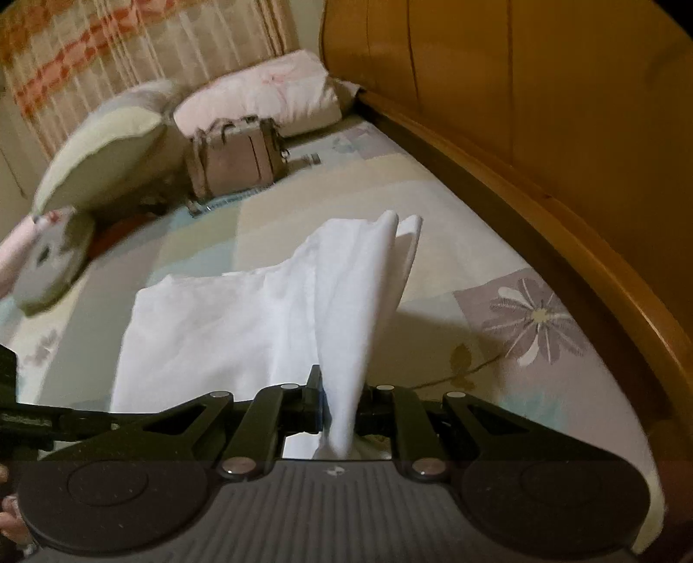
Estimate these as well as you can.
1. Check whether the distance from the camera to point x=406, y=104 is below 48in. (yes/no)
Yes.
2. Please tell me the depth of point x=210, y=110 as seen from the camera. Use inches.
25.5
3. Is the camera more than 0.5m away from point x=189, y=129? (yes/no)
Yes.
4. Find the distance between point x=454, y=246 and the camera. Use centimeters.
33.1
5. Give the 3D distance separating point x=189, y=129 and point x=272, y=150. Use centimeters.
28.1
